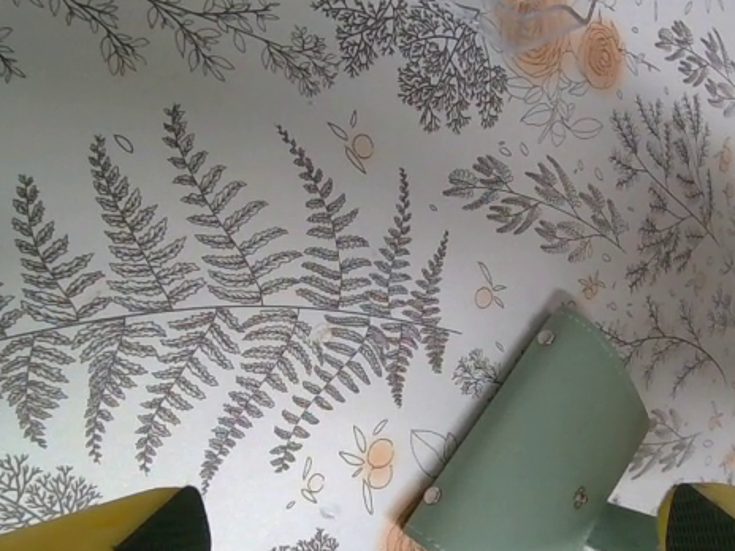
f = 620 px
please estimate depth for the point at [167, 466]
Round it.
=> around 7 inches
depth of the point at [64, 431]
Round it.
=> around 6 inches
Measure the point at [84, 325] to the point at [64, 431], straight line. Round it.
=> around 1 inch
I'd like the distance from the camera to the point at [84, 325]. Round it.
=> around 6 inches
